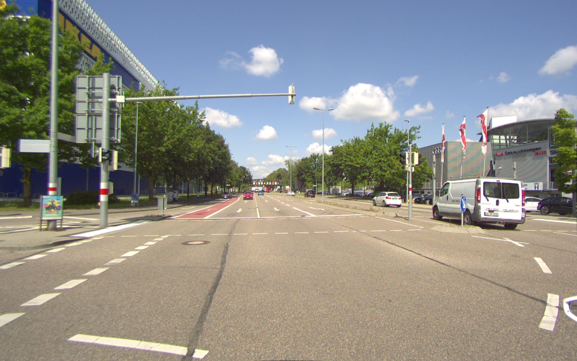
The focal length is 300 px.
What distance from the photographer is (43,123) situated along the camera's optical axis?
2120 centimetres

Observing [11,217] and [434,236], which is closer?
[434,236]

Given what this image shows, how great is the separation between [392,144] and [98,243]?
43.5 m

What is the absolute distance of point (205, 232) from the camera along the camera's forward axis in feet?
37.8

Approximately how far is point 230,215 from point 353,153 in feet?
110

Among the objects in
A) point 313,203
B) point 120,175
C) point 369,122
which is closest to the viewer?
point 313,203

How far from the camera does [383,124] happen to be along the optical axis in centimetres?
4913

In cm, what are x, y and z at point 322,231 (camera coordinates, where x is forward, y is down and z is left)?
(1116, 176, -120)

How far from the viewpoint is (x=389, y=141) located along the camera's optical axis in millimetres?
44752

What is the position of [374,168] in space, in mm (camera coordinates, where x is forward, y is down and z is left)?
(45008, -2111, -12724)

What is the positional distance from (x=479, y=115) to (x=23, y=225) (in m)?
32.7

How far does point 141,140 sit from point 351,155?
110 feet

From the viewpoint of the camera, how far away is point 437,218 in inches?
588

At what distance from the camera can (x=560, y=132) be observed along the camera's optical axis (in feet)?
61.3

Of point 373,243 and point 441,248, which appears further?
point 373,243

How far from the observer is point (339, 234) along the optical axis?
10262mm

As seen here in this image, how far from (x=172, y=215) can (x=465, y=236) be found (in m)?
17.1

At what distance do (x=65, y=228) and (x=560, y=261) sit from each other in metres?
16.5

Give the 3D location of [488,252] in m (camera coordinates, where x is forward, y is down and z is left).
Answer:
(7.43, 1.68, -4.98)

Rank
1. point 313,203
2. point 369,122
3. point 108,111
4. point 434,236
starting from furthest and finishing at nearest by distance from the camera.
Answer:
point 369,122 → point 313,203 → point 108,111 → point 434,236

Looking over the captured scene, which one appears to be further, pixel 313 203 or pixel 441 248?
pixel 313 203

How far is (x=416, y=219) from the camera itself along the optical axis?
14.4 m

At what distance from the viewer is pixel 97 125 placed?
1287cm
